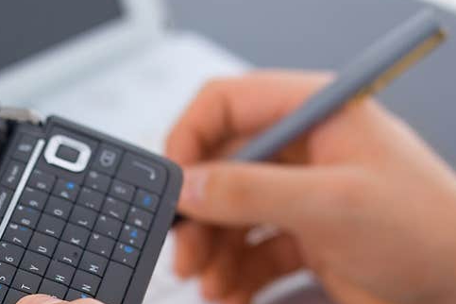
What's the camera depth reading for the pen seen at 351,84?
A: 28 centimetres
B: 63 centimetres
C: 19 centimetres
D: 42 centimetres
B: 63 centimetres
ok so the surface at 2,289 and the surface at 104,64, which one is further away from the camera in this shot
A: the surface at 104,64
B: the surface at 2,289
A: the surface at 104,64
If you measured straight from the pen seen at 351,84 to the qwerty keyboard seen at 39,251 with a ruler, what would you get?
A: 66 centimetres
B: 11 centimetres
C: 36 centimetres
D: 20 centimetres
D: 20 centimetres
Estimate, in the real 3D scene, the distance from the surface at 81,147 to the surface at 2,289.
A: 4 centimetres
B: 7 centimetres
C: 2 centimetres
D: 1 centimetre
B: 7 centimetres
The qwerty keyboard seen at 39,251 is how far from the camera?
A: 50 centimetres
B: 93 centimetres
A: 50 centimetres
